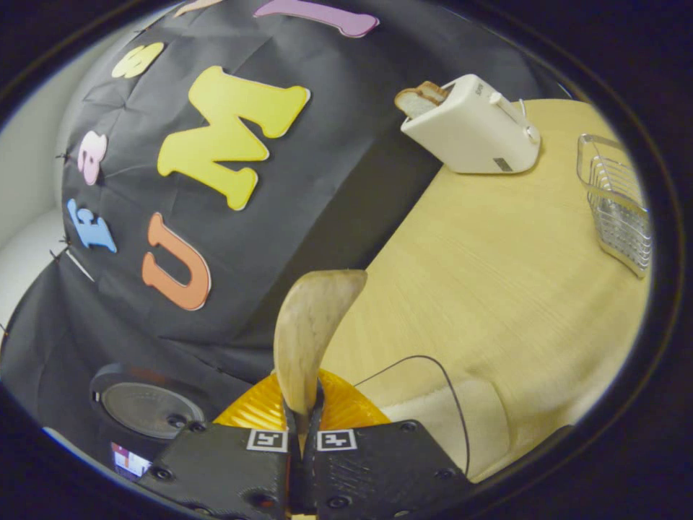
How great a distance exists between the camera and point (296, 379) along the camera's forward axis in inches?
3.35

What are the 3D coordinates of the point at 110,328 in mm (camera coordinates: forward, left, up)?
(590, 996, -317)

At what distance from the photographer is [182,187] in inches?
19.34

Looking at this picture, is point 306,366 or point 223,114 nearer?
point 306,366

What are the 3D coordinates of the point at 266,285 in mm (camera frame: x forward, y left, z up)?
(645, 225, -80)

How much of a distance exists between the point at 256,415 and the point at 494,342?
0.889 feet

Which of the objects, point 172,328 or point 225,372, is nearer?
point 172,328

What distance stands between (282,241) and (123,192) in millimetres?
573

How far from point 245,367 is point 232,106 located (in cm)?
109.8

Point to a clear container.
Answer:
(462,434)

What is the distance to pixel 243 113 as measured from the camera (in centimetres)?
40.0

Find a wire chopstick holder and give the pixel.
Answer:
[617,202]

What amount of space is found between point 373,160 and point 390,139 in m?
0.073

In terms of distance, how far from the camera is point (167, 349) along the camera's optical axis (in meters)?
0.744

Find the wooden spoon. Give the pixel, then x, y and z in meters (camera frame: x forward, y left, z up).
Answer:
[307, 328], at (0.088, 0.015, -0.030)

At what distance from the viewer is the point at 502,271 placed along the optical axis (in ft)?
0.923

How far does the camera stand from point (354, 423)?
0.076 m

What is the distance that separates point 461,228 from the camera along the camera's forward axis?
0.405 meters

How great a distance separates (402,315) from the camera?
415mm

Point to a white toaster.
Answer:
[469, 130]

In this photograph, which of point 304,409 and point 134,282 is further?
point 134,282
